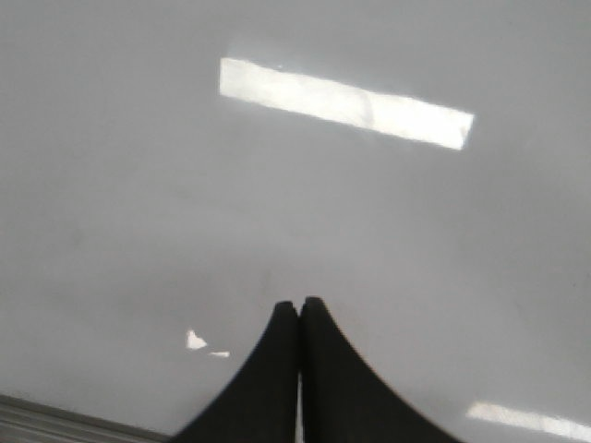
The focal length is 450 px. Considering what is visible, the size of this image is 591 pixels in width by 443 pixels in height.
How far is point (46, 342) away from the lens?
0.605 feet

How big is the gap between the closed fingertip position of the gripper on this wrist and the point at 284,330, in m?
0.023

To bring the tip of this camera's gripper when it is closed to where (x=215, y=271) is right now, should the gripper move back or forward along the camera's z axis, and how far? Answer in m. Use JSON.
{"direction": "forward", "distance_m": 0.073}

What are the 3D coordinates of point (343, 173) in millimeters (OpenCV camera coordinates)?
(20, -17, 203)

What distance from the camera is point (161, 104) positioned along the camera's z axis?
199 millimetres

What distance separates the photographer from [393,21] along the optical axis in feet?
0.734

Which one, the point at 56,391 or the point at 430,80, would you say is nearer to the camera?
the point at 56,391

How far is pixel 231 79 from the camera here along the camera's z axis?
0.206 meters

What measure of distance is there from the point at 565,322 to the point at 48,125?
0.238m

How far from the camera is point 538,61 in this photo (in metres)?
0.223

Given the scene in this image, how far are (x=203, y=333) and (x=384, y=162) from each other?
10.9 centimetres

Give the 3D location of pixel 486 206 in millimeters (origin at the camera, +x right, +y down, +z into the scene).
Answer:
(85, -3, 207)

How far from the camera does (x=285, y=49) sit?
8.38 inches

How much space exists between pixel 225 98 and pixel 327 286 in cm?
9.5

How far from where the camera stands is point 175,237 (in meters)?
0.190

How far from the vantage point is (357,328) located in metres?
0.193

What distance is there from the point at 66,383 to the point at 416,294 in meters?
0.147

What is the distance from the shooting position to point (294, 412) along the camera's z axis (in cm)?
6.9

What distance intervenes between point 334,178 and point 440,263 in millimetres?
60

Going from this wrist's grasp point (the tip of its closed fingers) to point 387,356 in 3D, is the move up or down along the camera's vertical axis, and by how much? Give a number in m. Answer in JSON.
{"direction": "down", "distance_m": 0.029}

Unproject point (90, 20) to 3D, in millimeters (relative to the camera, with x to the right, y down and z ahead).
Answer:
(-94, -86, 205)

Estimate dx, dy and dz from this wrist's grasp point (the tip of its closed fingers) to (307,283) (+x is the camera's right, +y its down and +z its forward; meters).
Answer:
(0.003, -0.001, 0.076)

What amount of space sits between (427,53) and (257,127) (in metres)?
0.092
